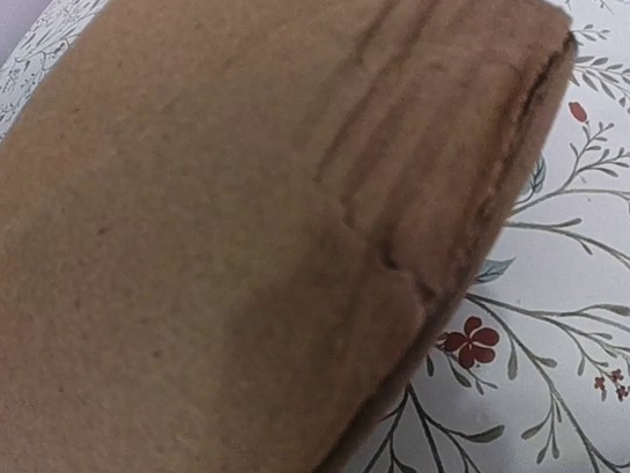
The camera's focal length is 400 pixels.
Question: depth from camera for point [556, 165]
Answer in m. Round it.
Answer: Point [556, 165] sits about 0.12 m away.

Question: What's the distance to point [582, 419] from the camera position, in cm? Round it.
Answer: Depth: 9 cm.

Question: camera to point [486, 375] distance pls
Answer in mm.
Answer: It's 102 mm away.

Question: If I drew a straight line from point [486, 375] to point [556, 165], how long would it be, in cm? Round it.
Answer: 7 cm

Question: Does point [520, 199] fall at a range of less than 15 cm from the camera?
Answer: yep

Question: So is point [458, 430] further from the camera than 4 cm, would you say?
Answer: yep

